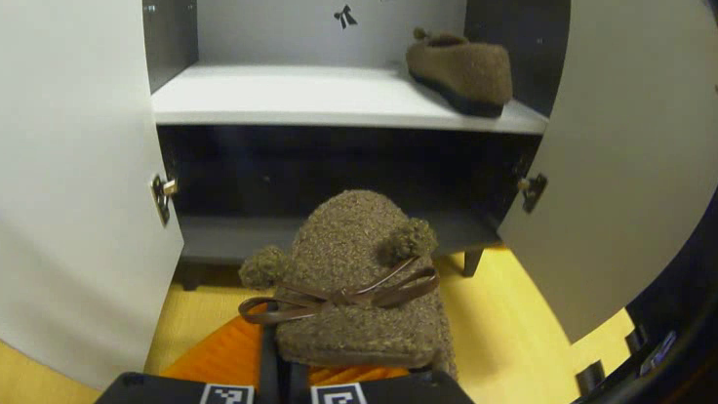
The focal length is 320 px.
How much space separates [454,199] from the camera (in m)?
0.510

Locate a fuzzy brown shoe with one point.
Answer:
(357, 281)

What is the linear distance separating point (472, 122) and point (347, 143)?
298 mm

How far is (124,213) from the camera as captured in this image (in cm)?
20.3

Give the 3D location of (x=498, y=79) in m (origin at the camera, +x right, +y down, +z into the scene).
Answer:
(0.141, -0.123, 0.259)

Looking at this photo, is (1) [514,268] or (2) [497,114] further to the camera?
(1) [514,268]

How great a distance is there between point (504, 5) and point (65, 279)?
0.628 m

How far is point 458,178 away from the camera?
55.4 centimetres

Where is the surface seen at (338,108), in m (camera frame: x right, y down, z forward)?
(-0.019, -0.105, 0.300)

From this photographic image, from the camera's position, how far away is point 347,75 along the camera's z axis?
0.412 metres

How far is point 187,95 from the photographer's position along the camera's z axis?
0.284 m

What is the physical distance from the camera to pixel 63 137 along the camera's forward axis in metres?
0.117

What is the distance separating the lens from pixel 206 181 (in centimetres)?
46.0

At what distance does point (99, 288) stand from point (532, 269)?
1.524ft

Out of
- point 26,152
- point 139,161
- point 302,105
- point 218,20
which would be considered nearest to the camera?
point 26,152

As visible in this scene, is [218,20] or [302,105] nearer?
[302,105]

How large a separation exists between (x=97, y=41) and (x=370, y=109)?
26.0 cm

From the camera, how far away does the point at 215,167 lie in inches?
19.40
